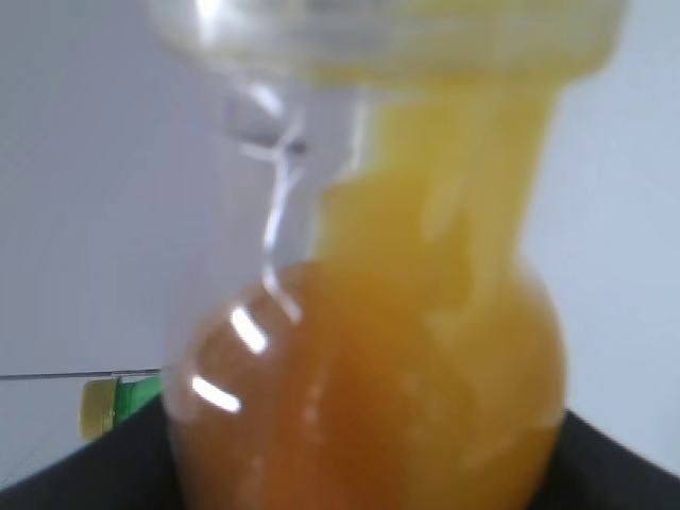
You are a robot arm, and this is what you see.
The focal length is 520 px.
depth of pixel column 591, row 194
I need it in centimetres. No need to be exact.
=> Close to 25 centimetres.
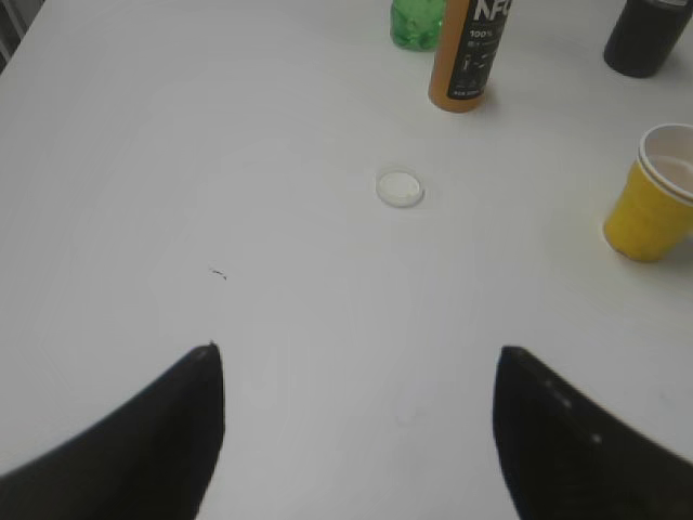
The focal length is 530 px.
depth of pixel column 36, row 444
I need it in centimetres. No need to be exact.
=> Close to 30 centimetres.
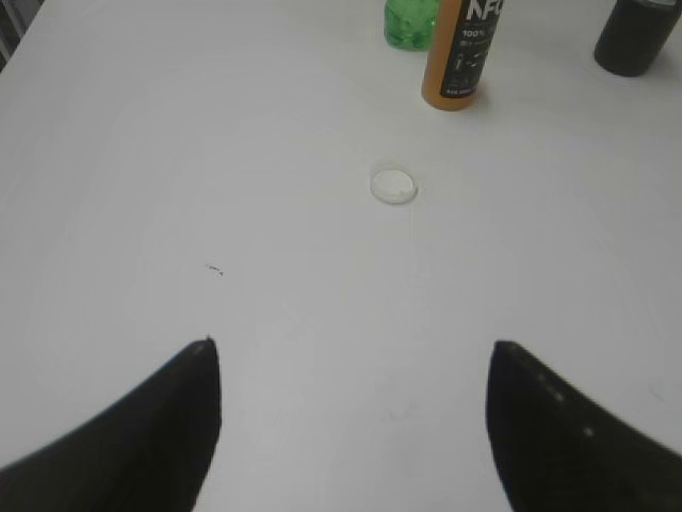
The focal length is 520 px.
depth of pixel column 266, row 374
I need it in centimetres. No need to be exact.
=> Close to 34 centimetres.
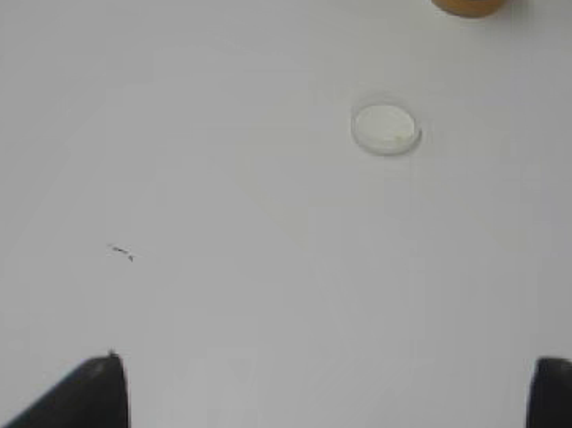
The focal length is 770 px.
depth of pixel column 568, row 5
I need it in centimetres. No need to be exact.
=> Close to 51 centimetres.
